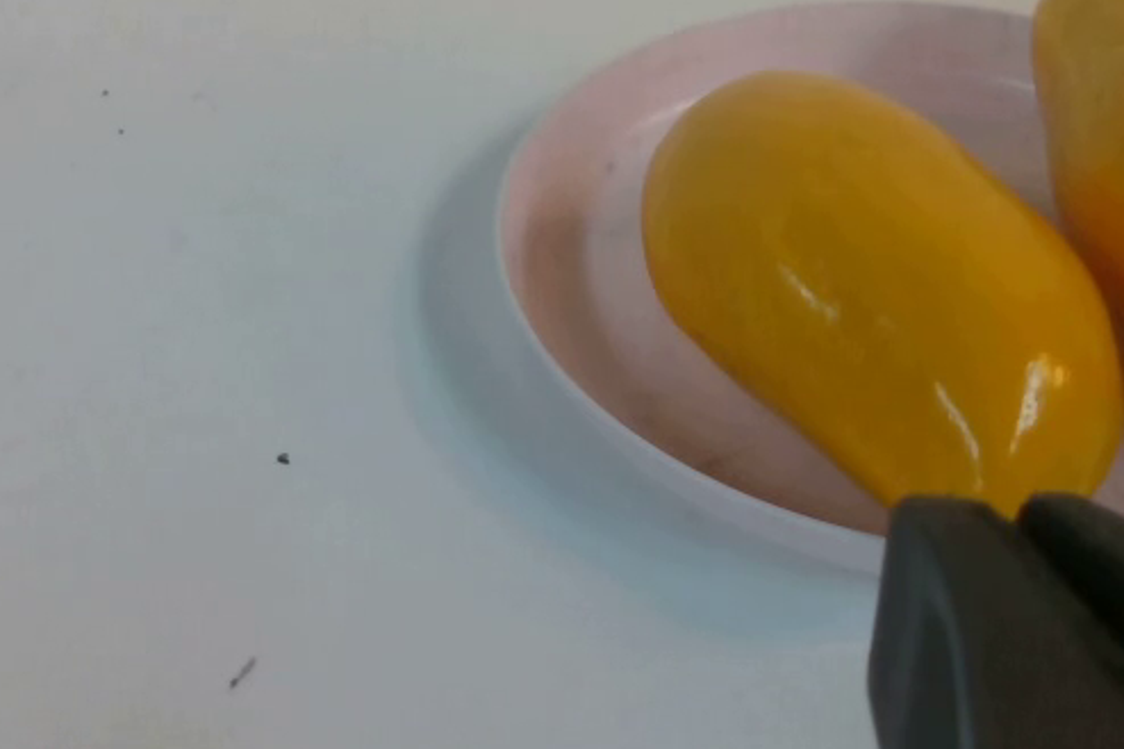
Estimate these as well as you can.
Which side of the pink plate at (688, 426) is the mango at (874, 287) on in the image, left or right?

right

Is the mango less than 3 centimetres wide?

No

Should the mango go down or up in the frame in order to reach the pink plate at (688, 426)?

down

